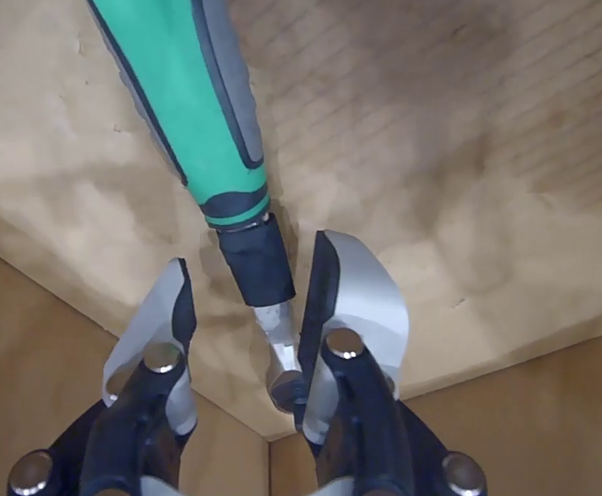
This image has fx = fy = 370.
1. Please tell me the depth of the spot at pixel column 167, row 373 as seen from the camera. Tell me briefly.
The camera is 7.4cm from the spot at pixel column 167, row 373.
2. Is it more than 30cm from the camera to the spot at pixel column 392, row 270? True or false?
False.
3. how far between the spot at pixel column 452, row 343 and the spot at pixel column 149, row 490
Tell me briefly.
About 17.0cm, straight-line.
4. camera to the spot at pixel column 452, row 343 distance pls
Tell me briefly.
Roughly 19.6cm.
5. Is the spot at pixel column 486, row 4 nearer than 5cm to the camera or not? True or false?
False.
